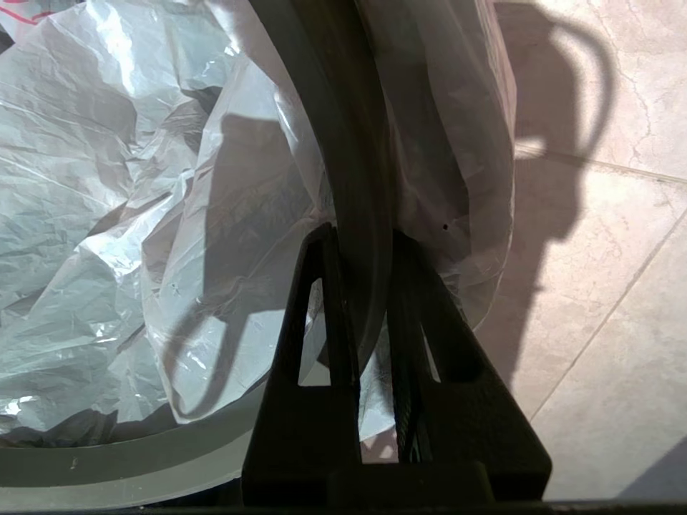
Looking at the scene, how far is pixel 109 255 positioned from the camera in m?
0.192

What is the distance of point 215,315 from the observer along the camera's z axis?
5.83 inches

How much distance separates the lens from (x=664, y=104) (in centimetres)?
34.3

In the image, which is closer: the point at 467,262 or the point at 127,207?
the point at 467,262

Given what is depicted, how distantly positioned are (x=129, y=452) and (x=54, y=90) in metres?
0.151

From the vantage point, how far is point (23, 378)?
0.592 ft

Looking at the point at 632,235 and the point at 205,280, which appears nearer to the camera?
the point at 205,280

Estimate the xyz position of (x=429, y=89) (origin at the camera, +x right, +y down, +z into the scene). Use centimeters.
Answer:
(1.9, -3.8, 10.3)

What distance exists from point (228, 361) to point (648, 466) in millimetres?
669

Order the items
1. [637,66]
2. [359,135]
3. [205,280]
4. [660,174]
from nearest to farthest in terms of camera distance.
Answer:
[359,135] < [205,280] < [637,66] < [660,174]

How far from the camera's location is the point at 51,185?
0.184 m

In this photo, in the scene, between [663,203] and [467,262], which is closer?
[467,262]

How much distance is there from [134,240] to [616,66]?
339mm

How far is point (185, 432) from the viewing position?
0.180m

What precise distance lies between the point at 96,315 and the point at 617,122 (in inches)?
14.73

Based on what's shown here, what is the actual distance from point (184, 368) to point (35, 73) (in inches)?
5.24

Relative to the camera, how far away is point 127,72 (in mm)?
193

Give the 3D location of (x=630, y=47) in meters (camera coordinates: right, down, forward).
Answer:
(0.198, -0.145, 0.323)

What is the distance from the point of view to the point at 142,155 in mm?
206

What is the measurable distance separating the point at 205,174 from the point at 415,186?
6.6cm

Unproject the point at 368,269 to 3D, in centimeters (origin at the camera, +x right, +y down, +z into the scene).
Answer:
(0.6, 0.3, 11.0)

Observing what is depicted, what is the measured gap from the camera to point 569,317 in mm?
473

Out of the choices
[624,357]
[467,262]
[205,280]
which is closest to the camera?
[467,262]
